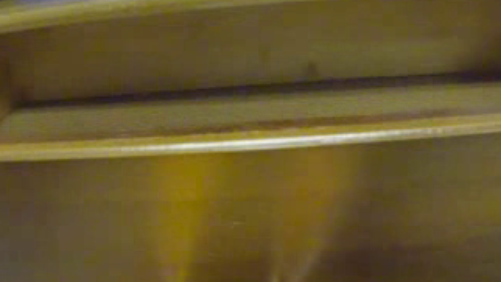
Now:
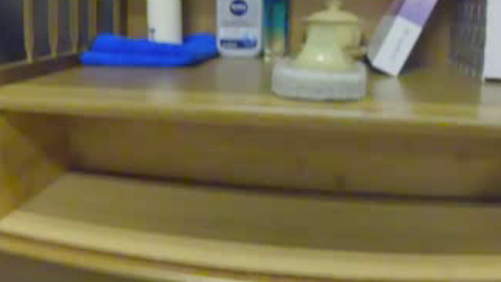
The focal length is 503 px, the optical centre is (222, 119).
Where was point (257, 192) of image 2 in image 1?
[227, 98]
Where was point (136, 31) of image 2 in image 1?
out of view
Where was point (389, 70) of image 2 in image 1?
out of view
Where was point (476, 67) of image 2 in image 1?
out of view
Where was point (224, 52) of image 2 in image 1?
out of view
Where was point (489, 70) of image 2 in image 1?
out of view
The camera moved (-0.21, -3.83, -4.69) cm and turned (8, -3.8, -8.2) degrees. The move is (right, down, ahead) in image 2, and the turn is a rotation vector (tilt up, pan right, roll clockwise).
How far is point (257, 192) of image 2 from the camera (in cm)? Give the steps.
Match in image 1: (227, 98)
Lens distortion: too large to triangulate
Depth by eye ≈ 47.4 cm
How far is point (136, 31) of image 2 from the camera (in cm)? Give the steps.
Match in image 1: out of view, so can't triangulate
Depth by eye ≈ 71.7 cm
